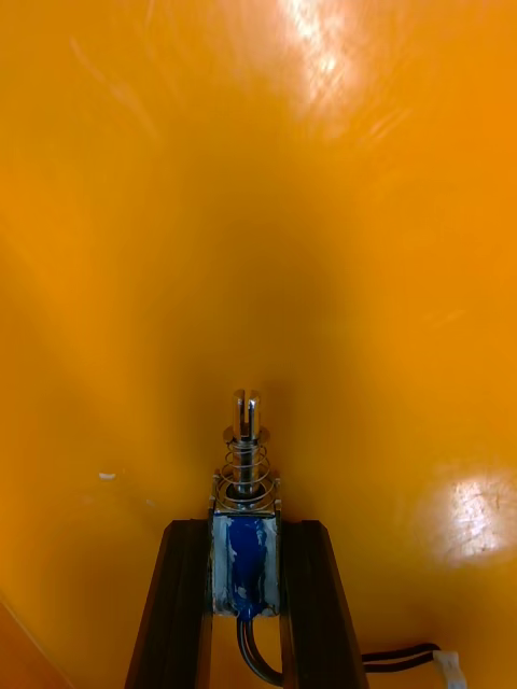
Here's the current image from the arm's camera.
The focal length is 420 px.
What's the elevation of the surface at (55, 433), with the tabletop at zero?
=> approx. 0 mm
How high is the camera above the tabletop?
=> approx. 82 mm
